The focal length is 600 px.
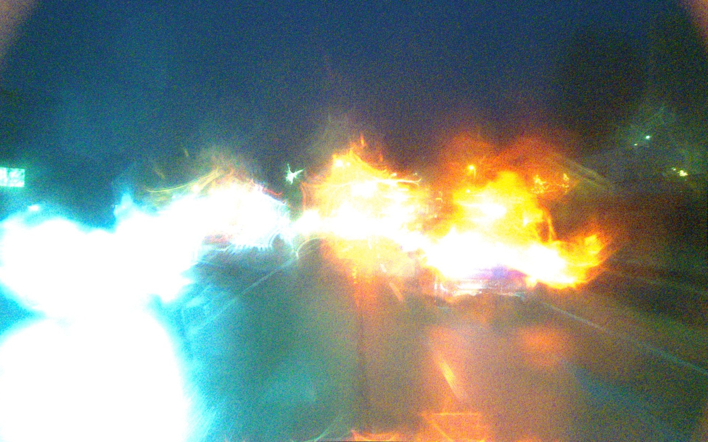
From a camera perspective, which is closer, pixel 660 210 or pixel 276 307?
pixel 276 307

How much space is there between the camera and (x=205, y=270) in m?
14.2

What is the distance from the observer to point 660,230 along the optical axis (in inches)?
872

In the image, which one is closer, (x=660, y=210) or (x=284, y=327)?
(x=284, y=327)

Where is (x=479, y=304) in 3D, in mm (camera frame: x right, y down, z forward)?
(1851, 1282, 9177)

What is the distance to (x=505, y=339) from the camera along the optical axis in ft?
24.8

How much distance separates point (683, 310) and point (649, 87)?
451 cm

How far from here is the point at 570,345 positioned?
731cm

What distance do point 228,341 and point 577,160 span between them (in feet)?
88.3

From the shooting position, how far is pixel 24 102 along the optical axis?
2309 centimetres

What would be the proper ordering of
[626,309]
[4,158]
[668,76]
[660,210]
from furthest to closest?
[4,158]
[660,210]
[668,76]
[626,309]

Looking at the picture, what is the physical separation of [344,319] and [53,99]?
18860 mm

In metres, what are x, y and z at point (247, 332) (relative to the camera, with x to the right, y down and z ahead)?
(-1.51, 1.48, 8.01)

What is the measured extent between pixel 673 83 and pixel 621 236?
13672 mm

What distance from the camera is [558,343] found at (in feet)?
24.7

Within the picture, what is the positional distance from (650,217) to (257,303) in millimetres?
17963

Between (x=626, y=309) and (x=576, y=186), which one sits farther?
(x=576, y=186)

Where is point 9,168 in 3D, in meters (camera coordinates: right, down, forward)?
(-28.72, -3.85, 48.72)

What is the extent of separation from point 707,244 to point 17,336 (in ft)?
67.1

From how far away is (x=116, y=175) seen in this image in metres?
57.6

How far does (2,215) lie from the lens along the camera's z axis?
49.7 meters

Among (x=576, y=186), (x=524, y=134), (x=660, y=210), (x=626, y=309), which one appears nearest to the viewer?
(x=626, y=309)

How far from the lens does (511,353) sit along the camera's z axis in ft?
22.6
